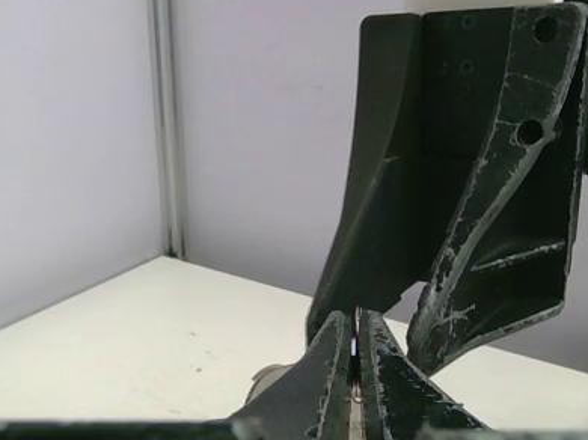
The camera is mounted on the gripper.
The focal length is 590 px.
depth from camera for the spot at pixel (125, 418)
No need to be exact. Tell me briefly. Answer: Somewhere near 23in.
Need depth of the spot at pixel (314, 101) from the camera. No need to be exact. Tell me briefly. Answer: 32in, roughly.
As seen in the photo, which lies farther from the camera: the spot at pixel (159, 168) or the spot at pixel (437, 161)? Tell me briefly. Answer: The spot at pixel (159, 168) is deeper.
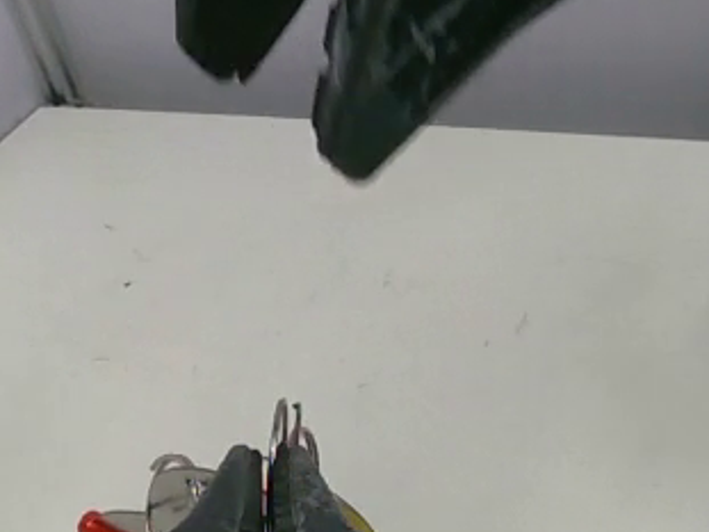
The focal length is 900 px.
depth from camera for the spot at pixel (333, 304)
No need to be exact. Tell me briefly. Answer: Somewhere near 22in.
Need depth of the spot at pixel (80, 170) from the camera. No need to be exact. Tell me briefly. Answer: 30in, roughly.
As seen in the photo, which lies farther from the camera: the spot at pixel (229, 343) or the spot at pixel (545, 21)? Tell me briefly. Answer: The spot at pixel (545, 21) is deeper.
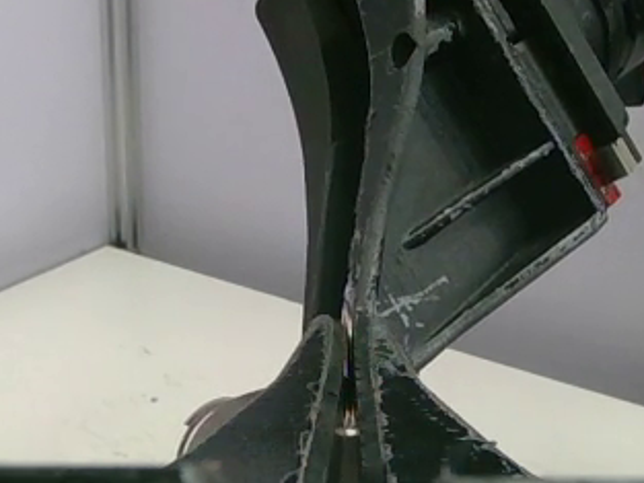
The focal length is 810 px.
depth from camera for the spot at pixel (21, 331)
No need to be exact. Tell me briefly. Answer: Somewhere near 30in.
Need depth of the spot at pixel (566, 190) from the camera. No need to be exact. Tell me briefly. Answer: 8in, roughly.
As seen in the photo, which lies farther from the camera: the spot at pixel (328, 420) or the spot at pixel (328, 62)? Tell me briefly. Answer: The spot at pixel (328, 62) is deeper.
